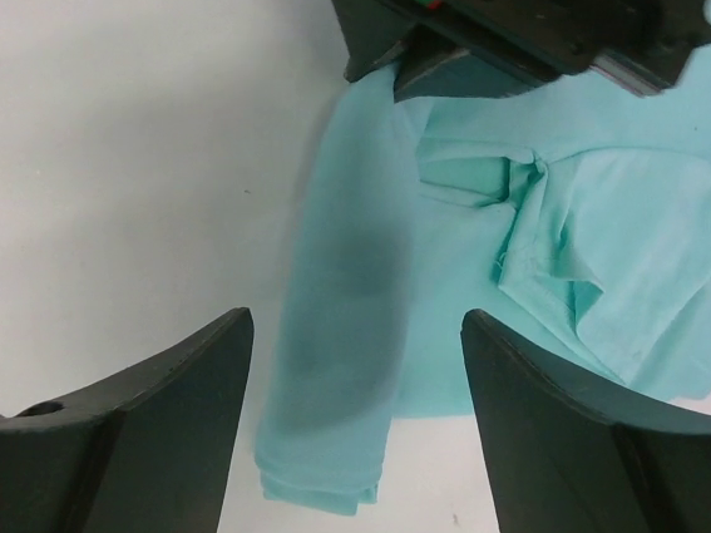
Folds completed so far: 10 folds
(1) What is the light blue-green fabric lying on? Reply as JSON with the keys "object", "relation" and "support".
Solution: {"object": "light blue-green fabric", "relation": "on", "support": "pale flat surface"}
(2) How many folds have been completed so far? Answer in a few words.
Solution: 10 folds
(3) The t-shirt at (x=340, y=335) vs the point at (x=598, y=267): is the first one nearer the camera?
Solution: yes
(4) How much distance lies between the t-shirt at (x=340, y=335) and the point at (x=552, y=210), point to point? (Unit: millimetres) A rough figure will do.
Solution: About 114 mm, straight-line.
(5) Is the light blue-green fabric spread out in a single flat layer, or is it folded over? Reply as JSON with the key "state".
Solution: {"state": "folded over"}
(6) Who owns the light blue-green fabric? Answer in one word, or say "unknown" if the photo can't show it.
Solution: Unknown
